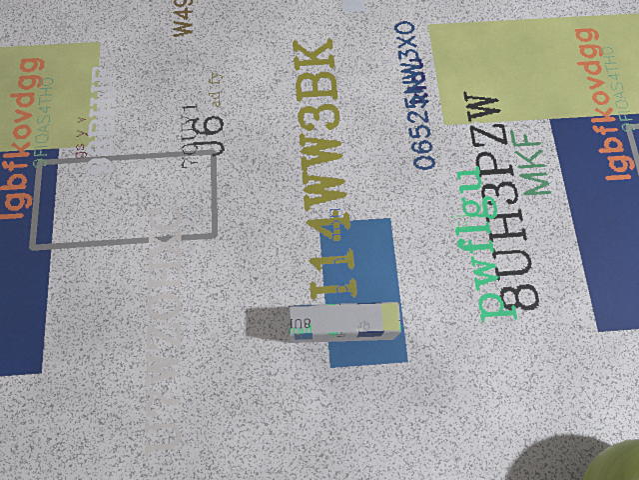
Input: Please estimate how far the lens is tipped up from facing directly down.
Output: ~18°
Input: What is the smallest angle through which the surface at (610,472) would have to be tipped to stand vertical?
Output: ~20°
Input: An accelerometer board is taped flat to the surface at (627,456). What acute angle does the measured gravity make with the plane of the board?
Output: ~23°
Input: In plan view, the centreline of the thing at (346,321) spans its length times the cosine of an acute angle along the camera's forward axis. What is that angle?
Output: ~86°
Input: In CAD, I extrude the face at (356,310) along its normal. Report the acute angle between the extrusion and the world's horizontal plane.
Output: ~90°
